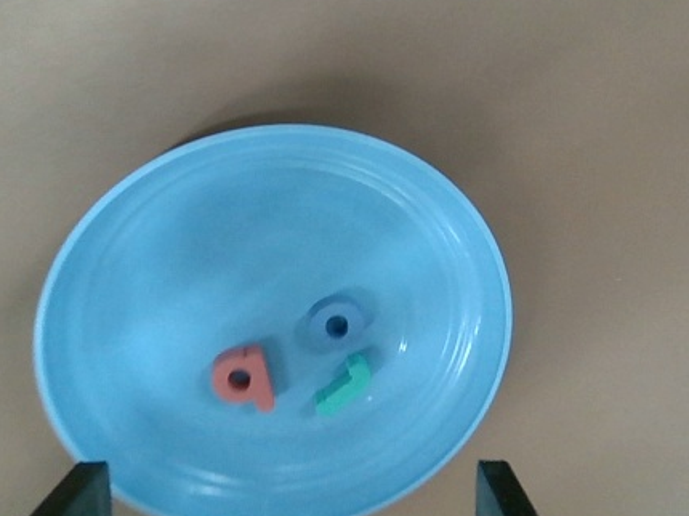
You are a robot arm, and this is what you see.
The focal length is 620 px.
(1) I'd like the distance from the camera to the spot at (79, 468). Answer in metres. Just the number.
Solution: 0.143
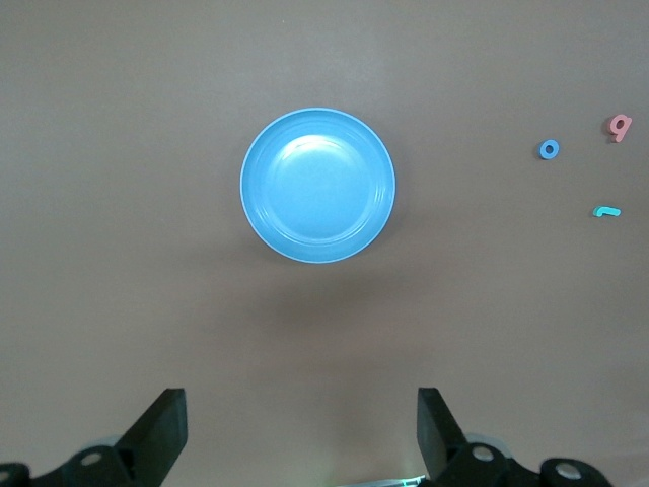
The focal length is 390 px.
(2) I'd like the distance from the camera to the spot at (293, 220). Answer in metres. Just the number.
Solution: 0.524
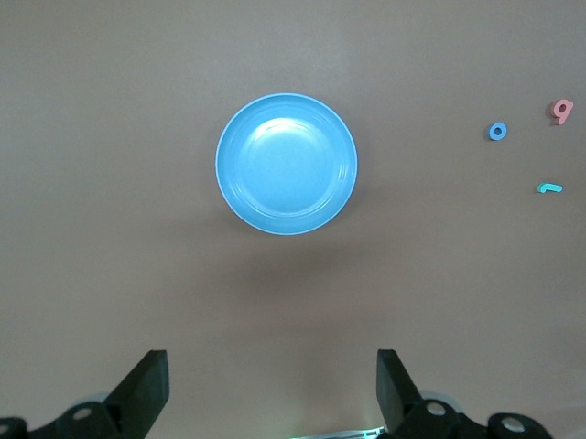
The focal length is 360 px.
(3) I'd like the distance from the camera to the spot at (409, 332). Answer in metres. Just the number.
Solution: 0.591
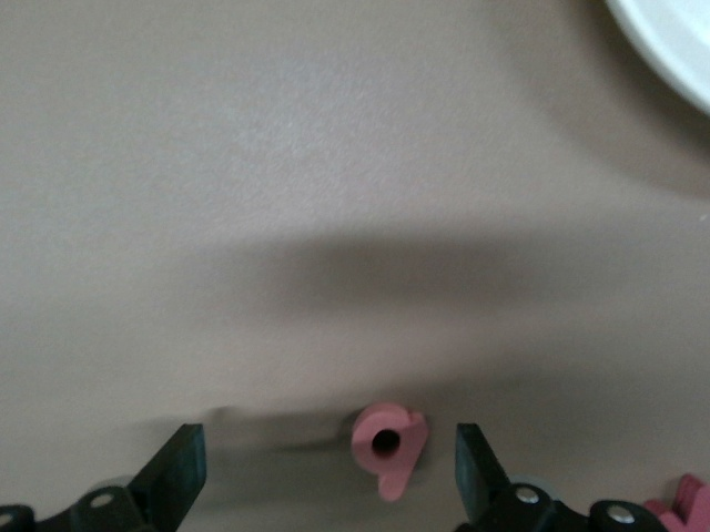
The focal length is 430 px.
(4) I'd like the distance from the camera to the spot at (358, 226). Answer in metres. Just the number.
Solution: 0.151
